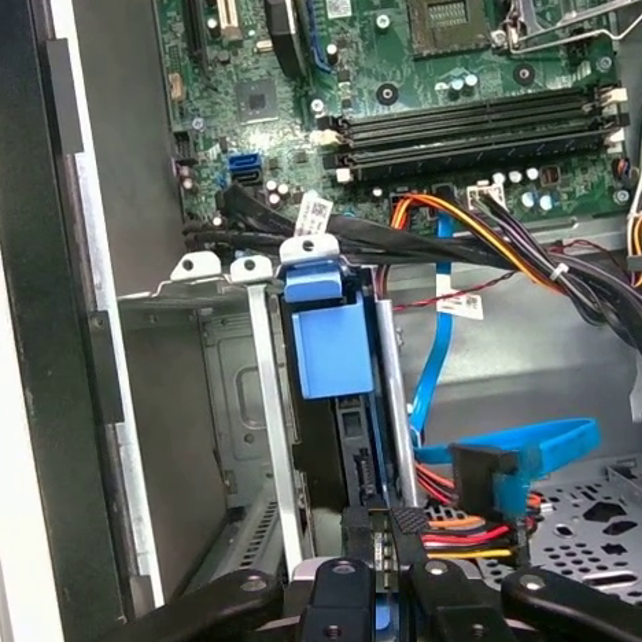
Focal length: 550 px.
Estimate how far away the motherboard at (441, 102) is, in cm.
29.1
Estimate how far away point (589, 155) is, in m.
0.295
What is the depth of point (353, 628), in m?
0.090
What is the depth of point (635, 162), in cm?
29.9
